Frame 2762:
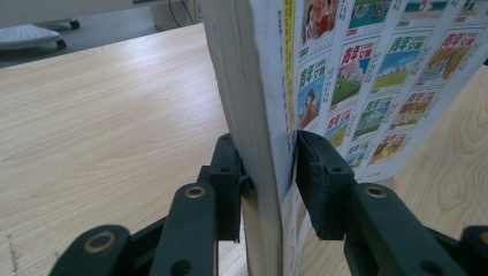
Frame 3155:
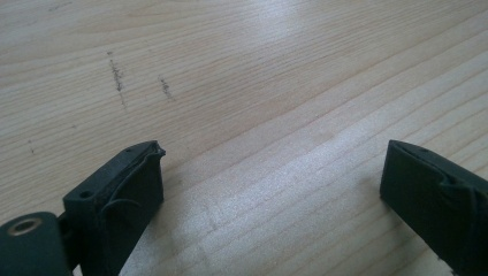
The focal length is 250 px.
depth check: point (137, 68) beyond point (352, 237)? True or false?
true
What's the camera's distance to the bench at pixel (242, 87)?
12.5 centimeters
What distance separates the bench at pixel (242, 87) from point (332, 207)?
6.9 centimeters
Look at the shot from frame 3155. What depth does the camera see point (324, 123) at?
11.5 centimeters
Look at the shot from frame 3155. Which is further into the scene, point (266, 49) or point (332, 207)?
point (266, 49)
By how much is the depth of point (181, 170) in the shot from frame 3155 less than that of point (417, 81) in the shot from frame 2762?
5.2 centimeters
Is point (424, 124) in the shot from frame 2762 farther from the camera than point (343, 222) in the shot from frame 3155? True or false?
true
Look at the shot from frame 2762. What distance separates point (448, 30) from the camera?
12.4 centimeters
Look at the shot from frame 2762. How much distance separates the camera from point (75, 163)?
21.7 centimeters
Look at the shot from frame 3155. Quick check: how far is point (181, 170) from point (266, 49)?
7.9 centimeters
